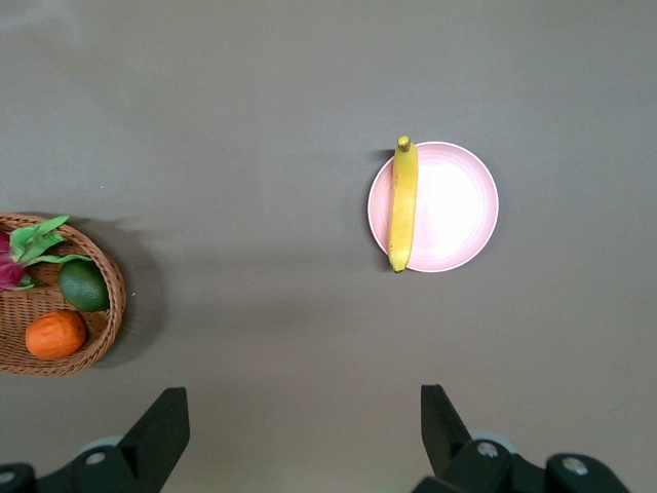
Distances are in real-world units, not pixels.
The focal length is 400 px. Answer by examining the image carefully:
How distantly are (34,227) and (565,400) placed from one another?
86.3 cm

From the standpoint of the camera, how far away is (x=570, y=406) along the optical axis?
65.7 centimetres

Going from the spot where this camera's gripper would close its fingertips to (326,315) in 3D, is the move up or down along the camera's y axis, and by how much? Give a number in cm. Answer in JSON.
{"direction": "down", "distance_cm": 5.1}

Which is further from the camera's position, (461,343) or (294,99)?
(461,343)

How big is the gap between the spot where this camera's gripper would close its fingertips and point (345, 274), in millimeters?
478

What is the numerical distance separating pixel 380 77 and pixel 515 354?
493mm

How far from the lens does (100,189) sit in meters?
0.633

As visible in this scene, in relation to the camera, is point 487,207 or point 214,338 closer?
point 487,207

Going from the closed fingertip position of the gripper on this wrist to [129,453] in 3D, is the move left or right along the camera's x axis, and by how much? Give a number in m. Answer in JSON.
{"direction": "left", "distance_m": 0.046}

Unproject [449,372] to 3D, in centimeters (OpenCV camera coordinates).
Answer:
(19.6, 20.6, 65.6)

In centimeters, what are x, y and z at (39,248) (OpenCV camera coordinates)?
(-43.4, 0.0, 58.6)

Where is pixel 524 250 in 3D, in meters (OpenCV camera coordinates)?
(0.306, 0.003, 0.627)

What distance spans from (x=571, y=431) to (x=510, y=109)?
541 millimetres

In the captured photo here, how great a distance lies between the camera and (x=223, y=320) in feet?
2.152

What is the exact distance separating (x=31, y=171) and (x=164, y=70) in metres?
0.272

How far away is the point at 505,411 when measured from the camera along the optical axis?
0.661 m

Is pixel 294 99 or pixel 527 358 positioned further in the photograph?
pixel 527 358

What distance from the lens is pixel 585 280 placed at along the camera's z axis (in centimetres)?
63.0

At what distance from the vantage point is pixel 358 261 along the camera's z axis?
63.7 centimetres

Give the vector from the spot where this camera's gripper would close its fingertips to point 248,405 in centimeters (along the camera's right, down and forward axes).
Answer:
(-12.9, 20.7, 51.0)

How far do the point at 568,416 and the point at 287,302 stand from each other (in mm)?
507

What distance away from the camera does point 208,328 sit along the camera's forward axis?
658 millimetres

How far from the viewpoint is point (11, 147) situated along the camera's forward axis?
24.73 inches

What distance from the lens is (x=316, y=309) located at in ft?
2.129

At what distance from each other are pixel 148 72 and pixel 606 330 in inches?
32.87
